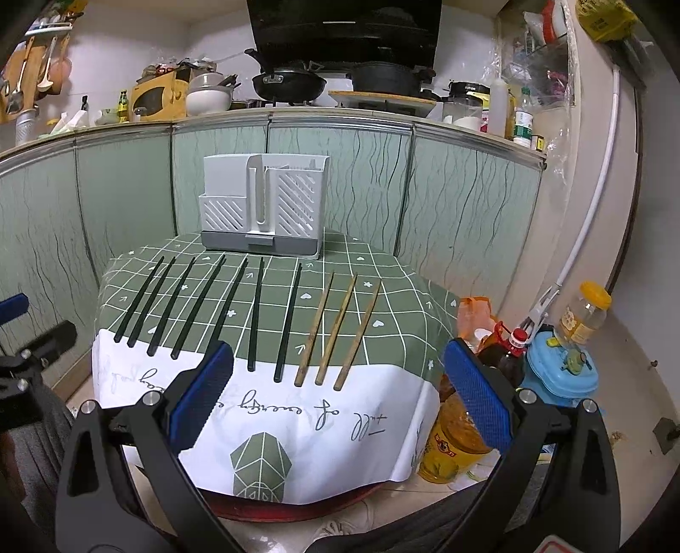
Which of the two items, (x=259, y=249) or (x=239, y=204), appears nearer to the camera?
(x=239, y=204)

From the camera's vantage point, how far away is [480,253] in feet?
2.48

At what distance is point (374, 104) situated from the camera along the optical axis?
87.5 centimetres

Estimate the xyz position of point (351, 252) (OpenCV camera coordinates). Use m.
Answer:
(0.028, -0.040, 0.534)

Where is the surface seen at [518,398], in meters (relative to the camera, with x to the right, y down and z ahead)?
(0.059, 0.041, 0.062)

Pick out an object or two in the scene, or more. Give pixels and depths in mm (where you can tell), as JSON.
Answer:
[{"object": "blue box", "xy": [556, 374]}, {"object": "white pipe", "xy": [596, 192]}, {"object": "green checked cloth", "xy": [403, 297], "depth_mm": 391}]

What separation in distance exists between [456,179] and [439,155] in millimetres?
85

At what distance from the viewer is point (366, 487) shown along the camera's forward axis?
0.23 m

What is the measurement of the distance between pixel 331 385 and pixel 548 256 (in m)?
0.71

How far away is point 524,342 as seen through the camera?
50.1cm

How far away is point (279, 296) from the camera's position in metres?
0.37

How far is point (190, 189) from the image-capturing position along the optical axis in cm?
87.3

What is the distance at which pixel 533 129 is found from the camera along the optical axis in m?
0.58

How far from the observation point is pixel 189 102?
70.7 cm

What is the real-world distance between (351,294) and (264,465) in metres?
0.28

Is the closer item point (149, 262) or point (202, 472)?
point (202, 472)

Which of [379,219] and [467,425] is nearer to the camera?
[467,425]

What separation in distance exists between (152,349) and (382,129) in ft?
2.44
